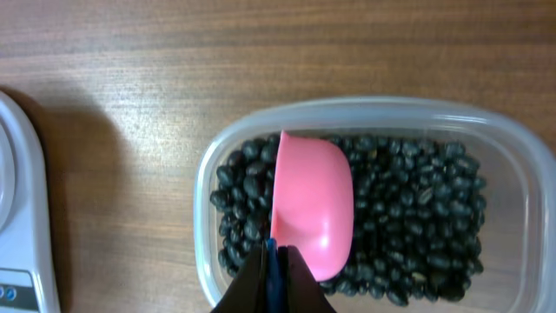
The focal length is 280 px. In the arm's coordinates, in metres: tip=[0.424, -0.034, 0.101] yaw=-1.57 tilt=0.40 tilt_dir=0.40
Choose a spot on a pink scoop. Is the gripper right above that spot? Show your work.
Pink scoop: at (311, 224)
Going straight down, the gripper lands at: (284, 234)
Offset right in the picture ≈ 0.011 m
Offset up in the picture ≈ 0.004 m
Picture right, in the arm's axes = (cos(yaw), sin(yaw)) = (cos(-1.57), sin(-1.57)) = (0.001, -1.000)
Picture up, in the arm's axes = (-sin(yaw), cos(yaw)) = (1.000, 0.001)
Move = offset right · picture right + offset up · picture up = 0.011 · (0.001, -1.000) + 0.004 · (1.000, 0.001) = (0.004, -0.011) m
New position = tip + move = (0.424, -0.034) + (0.004, -0.011) = (0.428, -0.045) m
Length of the move = √(0.004² + (-0.011)²) = 0.012 m
Lined up (within 0.02 m)? 0.012 < 0.02, so yes
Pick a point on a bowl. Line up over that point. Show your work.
Bowl: at (514, 286)
Going straight down, the gripper lands at: (284, 234)
Offset right in the picture ≈ 0.141 m
Offset up in the picture ≈ -0.055 m
Picture right, in the arm's axes = (cos(yaw), sin(yaw)) = (cos(-1.57), sin(-1.57)) = (0.001, -1.000)
Picture up, in the arm's axes = (-sin(yaw), cos(yaw)) = (1.000, 0.001)
Move = offset right · picture right + offset up · picture up = 0.141 · (0.001, -1.000) + (-0.055) · (1.000, 0.001) = (-0.055, -0.141) m
New position = tip + move = (0.424, -0.034) + (-0.055, -0.141) = (0.369, -0.175) m
Length of the move = √((-0.055)² + (-0.141)²) = 0.151 m
Lined up to begin with (within 0.02 m)? 0.151 ≥ 0.02, so no
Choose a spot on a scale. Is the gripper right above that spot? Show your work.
Scale: at (28, 283)
Going straight down, the gripper lands at: (284, 234)
Offset right in the picture ≈ -0.231 m
Offset up in the picture ≈ -0.084 m
Picture right, in the arm's axes = (cos(yaw), sin(yaw)) = (cos(-1.57), sin(-1.57)) = (0.001, -1.000)
Picture up, in the arm's axes = (-sin(yaw), cos(yaw)) = (1.000, 0.001)
Move = offset right · picture right + offset up · picture up = -0.231 · (0.001, -1.000) + (-0.084) · (1.000, 0.001) = (-0.084, 0.231) m
New position = tip + move = (0.424, -0.034) + (-0.084, 0.231) = (0.340, 0.197) m
Length of the move = √((-0.084)² + 0.231²) = 0.246 m
Lined up (within 0.02 m)? 0.246 ≥ 0.02, so no
